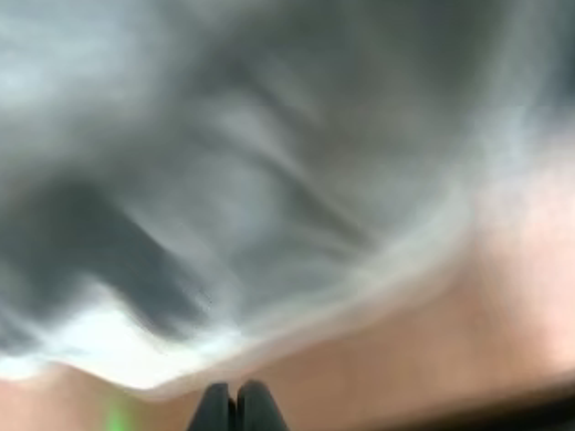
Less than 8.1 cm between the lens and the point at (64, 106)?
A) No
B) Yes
A

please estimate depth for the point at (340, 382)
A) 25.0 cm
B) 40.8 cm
A

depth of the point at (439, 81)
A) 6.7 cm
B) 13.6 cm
B

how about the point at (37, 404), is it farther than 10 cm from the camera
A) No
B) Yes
B

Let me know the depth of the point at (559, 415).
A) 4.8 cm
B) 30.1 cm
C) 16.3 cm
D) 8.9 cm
B

